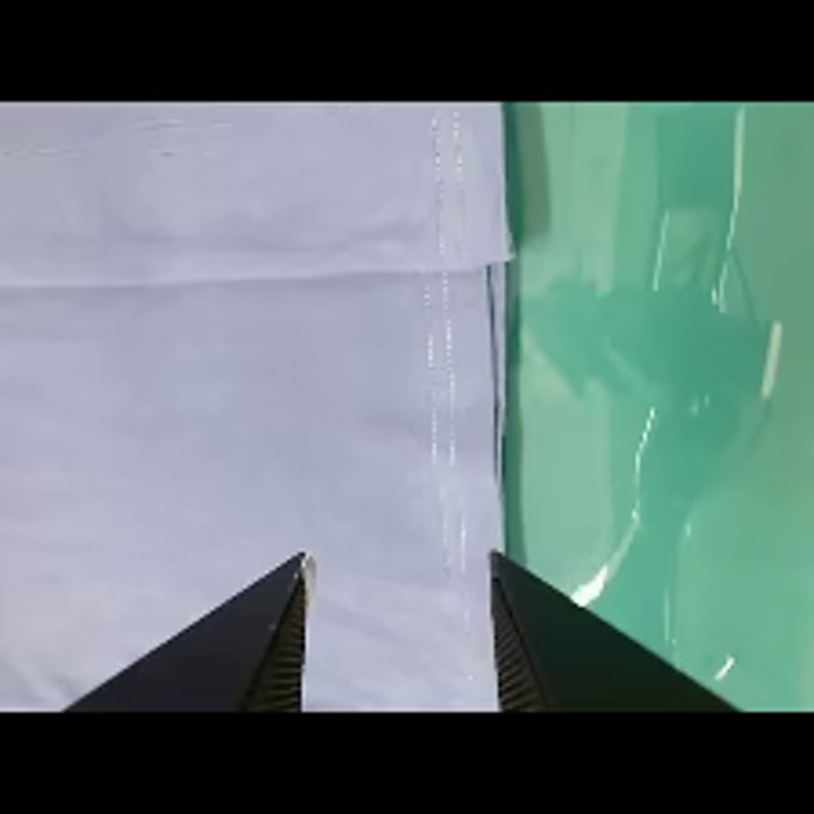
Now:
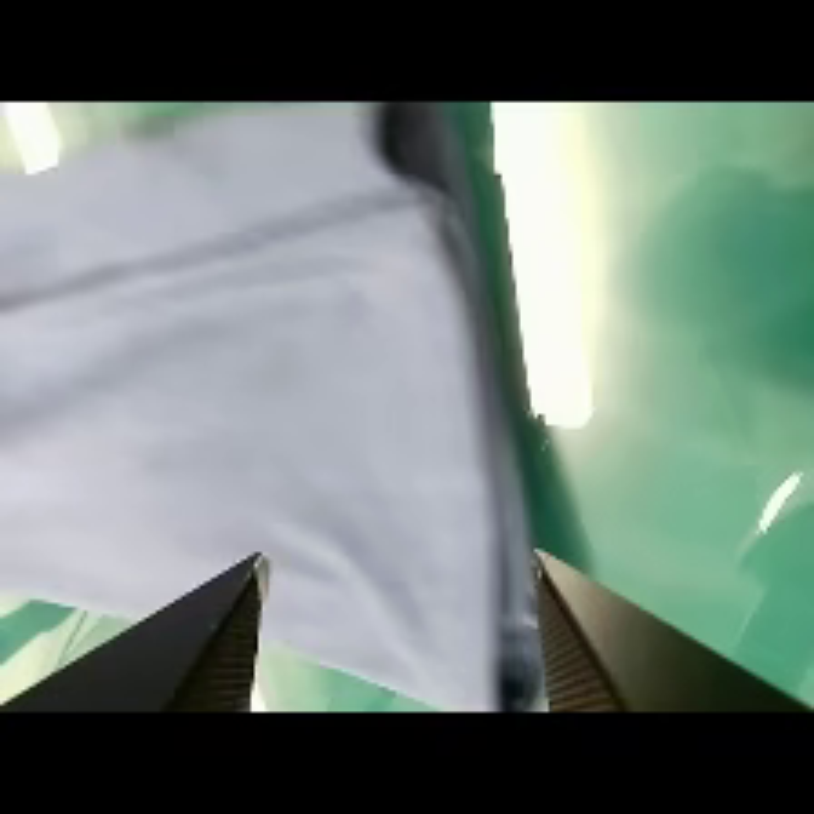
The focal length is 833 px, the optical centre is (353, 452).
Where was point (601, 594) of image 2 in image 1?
on the gripper
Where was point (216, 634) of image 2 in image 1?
on the gripper
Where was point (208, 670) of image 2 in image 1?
on the gripper
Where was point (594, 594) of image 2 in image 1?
on the gripper
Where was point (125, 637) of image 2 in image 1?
on the gripper
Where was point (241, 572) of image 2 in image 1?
on the gripper
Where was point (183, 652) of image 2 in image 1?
on the gripper
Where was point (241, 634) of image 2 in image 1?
on the gripper
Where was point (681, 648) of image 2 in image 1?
on the gripper
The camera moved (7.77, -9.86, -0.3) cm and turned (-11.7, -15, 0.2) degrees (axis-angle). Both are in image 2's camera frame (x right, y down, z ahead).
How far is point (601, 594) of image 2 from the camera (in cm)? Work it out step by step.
Same point in image 1: it moves with the camera, so can't triangulate
Estimated depth ≈ 14.5 cm
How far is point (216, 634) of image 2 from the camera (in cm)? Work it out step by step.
Same point in image 1: it moves with the camera, so can't triangulate
Estimated depth ≈ 13.0 cm
